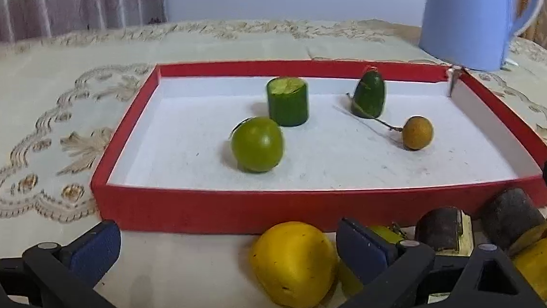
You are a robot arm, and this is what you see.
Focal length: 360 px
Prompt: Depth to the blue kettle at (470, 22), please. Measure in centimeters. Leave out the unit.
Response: 42.0

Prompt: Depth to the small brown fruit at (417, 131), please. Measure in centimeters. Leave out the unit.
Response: 24.9

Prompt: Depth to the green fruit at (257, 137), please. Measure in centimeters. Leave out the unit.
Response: 22.6

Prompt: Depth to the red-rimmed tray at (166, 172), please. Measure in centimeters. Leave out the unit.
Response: 24.3

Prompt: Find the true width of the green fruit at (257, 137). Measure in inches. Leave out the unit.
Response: 1.3

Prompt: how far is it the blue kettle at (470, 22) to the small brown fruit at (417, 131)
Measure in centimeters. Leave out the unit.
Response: 31.5

